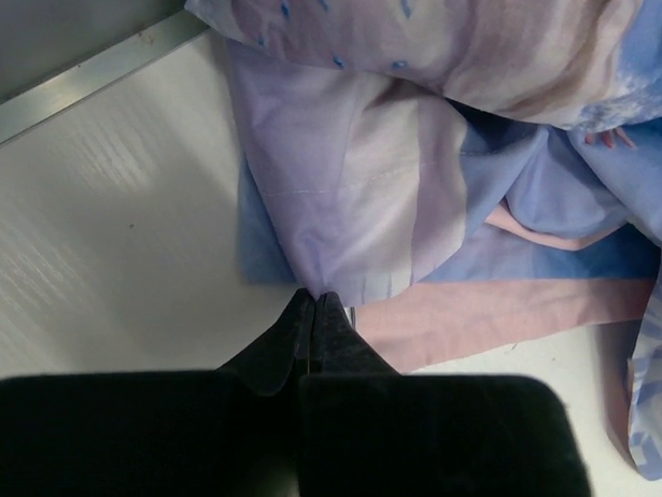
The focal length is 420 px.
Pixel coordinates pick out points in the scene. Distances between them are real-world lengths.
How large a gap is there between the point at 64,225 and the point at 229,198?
50mm

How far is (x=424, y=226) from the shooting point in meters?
0.151

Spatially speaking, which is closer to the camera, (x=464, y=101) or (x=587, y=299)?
(x=464, y=101)

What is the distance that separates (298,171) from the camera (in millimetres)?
134

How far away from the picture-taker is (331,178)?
137mm

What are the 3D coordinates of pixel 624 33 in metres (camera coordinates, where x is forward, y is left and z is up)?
(0.087, -0.061, 0.045)

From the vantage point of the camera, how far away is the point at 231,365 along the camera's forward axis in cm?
8.3

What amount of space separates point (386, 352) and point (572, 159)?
0.103m

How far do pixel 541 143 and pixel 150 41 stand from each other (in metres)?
0.137

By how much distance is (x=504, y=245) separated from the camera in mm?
183

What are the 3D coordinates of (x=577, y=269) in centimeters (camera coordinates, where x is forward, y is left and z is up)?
(19.6, -11.7, -1.0)

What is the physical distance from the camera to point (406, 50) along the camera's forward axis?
0.306 feet

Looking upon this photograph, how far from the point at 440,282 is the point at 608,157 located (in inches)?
2.96

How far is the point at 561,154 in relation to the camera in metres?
0.158

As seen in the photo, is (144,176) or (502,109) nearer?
(502,109)

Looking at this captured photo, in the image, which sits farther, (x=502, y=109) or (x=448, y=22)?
(x=502, y=109)

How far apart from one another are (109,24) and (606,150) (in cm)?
16.8

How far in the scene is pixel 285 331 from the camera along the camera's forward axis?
103mm

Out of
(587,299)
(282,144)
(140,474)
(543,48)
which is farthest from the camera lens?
(587,299)

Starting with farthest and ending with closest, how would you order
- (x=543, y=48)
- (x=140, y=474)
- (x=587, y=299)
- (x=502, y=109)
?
(x=587, y=299)
(x=502, y=109)
(x=543, y=48)
(x=140, y=474)

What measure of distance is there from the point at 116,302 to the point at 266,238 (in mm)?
52

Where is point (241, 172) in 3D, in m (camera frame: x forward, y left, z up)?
(0.144, 0.030, 0.026)

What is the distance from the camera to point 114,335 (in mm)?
133
